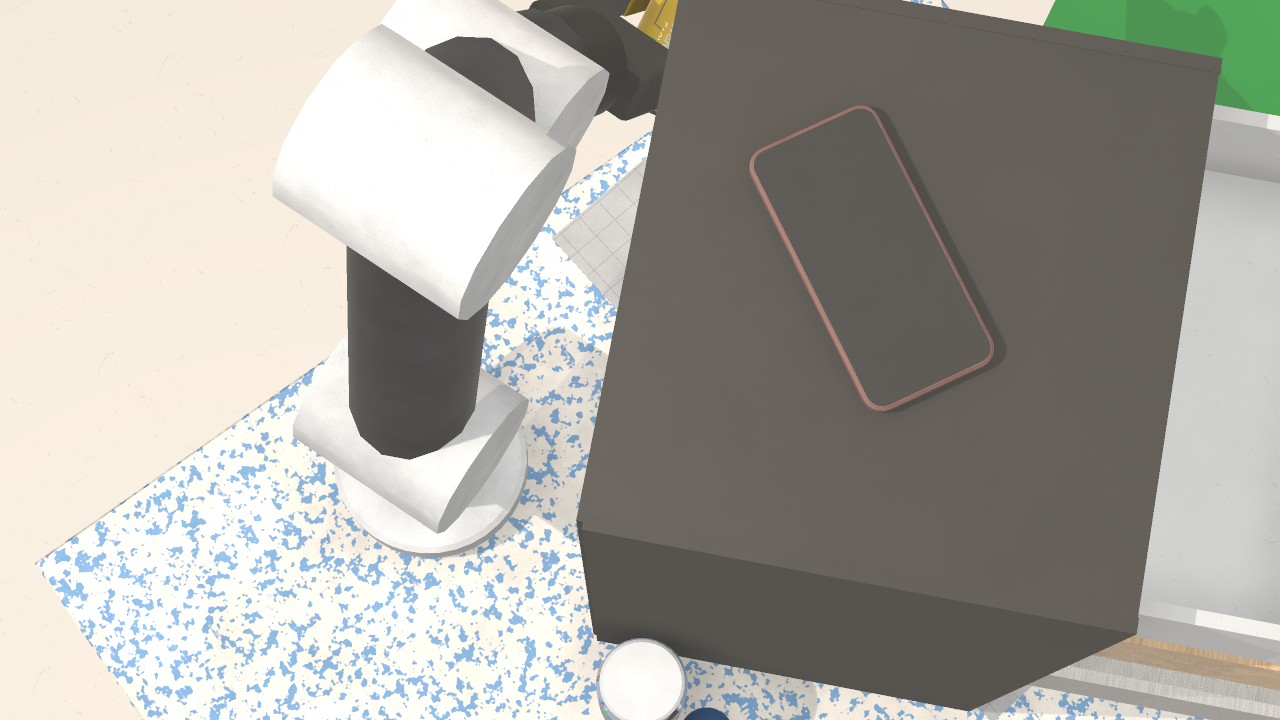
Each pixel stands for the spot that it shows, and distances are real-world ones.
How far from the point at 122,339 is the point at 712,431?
1.639 m

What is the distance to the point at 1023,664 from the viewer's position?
4.779 feet

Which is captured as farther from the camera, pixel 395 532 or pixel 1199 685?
pixel 395 532

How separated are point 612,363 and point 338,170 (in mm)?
170

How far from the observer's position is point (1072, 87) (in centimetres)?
128.5

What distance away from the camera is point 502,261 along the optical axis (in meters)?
1.307

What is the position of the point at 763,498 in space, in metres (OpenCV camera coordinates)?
(0.062, 0.069, 1.242)

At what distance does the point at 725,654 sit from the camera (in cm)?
175.5

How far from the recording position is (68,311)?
2774 millimetres

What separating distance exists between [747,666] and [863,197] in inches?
24.87

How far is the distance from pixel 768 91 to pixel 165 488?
0.756 m

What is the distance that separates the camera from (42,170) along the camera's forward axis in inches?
110.50

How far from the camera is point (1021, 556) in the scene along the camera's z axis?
123.6 centimetres

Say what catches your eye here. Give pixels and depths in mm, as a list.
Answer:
- phone (871, 259): 1258 mm

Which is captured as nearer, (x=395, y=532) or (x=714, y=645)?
(x=714, y=645)

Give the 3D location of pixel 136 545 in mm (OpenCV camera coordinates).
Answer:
(-375, 138, 1857)

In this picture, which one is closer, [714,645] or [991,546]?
[991,546]

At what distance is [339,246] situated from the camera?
2.791 metres
